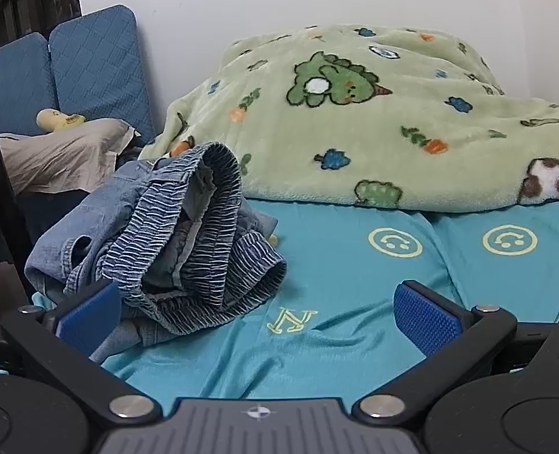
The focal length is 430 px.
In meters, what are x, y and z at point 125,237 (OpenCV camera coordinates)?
(-0.139, 0.011, 0.372)

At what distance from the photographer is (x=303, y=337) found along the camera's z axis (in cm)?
37.8

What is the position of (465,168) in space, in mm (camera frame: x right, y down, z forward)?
(273, -81, 582)

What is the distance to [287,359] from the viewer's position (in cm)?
36.2

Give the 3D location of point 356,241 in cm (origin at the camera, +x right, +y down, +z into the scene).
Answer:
(9.9, 1.9, 54.7)

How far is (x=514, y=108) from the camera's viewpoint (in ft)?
2.38

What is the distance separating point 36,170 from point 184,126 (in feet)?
1.43

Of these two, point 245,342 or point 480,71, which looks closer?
point 245,342

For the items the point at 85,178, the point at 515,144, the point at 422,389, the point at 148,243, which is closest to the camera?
the point at 422,389

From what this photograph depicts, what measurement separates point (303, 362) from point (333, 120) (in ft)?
1.53

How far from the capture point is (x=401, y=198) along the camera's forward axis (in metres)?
0.60

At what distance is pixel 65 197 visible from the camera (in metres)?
1.01

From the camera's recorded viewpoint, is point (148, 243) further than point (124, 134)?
No

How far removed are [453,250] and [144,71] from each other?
3.643 ft

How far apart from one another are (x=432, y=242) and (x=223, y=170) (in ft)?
0.94

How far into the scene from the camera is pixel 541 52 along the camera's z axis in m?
0.99

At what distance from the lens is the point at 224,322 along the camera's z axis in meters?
0.42

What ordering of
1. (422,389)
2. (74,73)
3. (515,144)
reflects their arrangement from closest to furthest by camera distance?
(422,389)
(515,144)
(74,73)

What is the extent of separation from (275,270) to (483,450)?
40.0 cm

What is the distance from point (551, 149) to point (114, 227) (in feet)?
1.96

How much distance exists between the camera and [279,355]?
36.4 centimetres

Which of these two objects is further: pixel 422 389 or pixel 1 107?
pixel 1 107

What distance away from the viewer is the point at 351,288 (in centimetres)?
45.4
